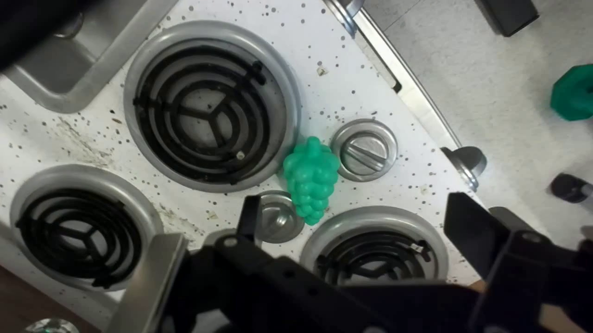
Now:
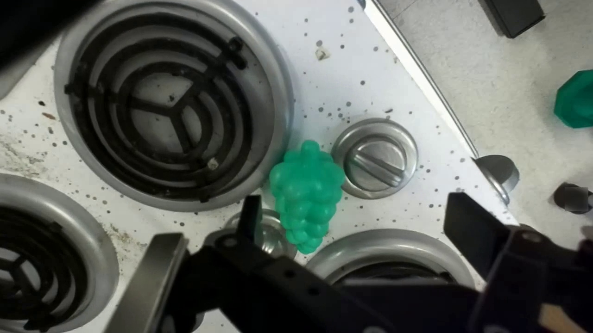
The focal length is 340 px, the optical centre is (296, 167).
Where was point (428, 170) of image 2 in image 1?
[406, 158]
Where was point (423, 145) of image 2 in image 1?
[401, 139]
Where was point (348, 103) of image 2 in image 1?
[342, 108]
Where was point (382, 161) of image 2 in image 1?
[369, 152]
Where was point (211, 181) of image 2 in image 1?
[238, 169]
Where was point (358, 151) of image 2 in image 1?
[350, 144]
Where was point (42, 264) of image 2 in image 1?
[109, 234]
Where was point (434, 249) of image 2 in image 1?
[414, 221]
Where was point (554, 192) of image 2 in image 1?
[551, 182]
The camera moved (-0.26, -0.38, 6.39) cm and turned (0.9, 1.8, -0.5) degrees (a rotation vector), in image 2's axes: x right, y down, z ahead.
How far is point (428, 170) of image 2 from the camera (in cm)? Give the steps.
Same point in image 1: (406, 158)
Lens distortion: small
With the camera's turn undone = (406, 158) rotated by (-0.9, -1.8, 0.5) degrees = (394, 164)
Parallax in x = 394 - 428 = -34 px
Pixels from centre = 394 - 296 = 98 px
Depth = (focal length * move right - pixels from centre * move ahead) / parallax = (340 * (-0.26) - 98 * 6.39) / (-34) = (-88.4 - 626.22) / (-34) = -714.62 / (-34) = 21.0 cm
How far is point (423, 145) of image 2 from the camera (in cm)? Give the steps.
Same point in image 1: (401, 139)
Lens distortion: small
With the camera's turn undone = (401, 139) rotated by (-0.9, -1.8, 0.5) degrees = (390, 145)
Parallax in x = 390 - 423 = -33 px
Pixels from centre = 390 - 296 = 94 px
Depth = (focal length * move right - pixels from centre * move ahead) / parallax = (340 * (-0.26) - 94 * 6.39) / (-33) = (-88.4 - 600.66) / (-33) = -689.06 / (-33) = 20.9 cm
